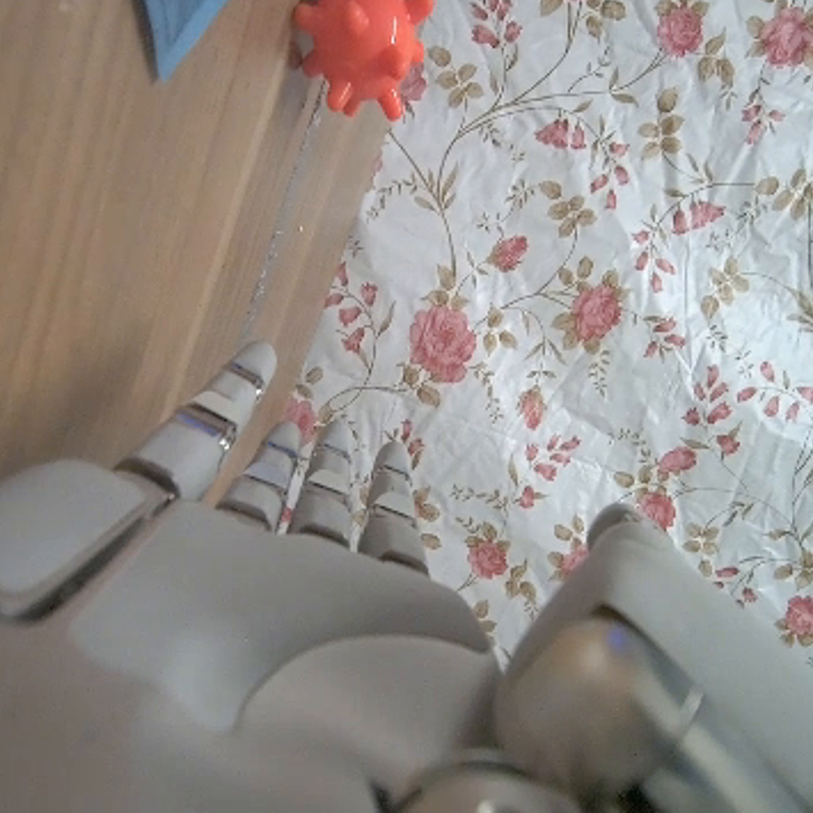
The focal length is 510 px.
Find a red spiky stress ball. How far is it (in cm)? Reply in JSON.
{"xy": [362, 21], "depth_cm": 22.2}
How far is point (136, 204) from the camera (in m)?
0.17
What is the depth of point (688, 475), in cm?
61.0
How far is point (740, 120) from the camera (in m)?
0.56
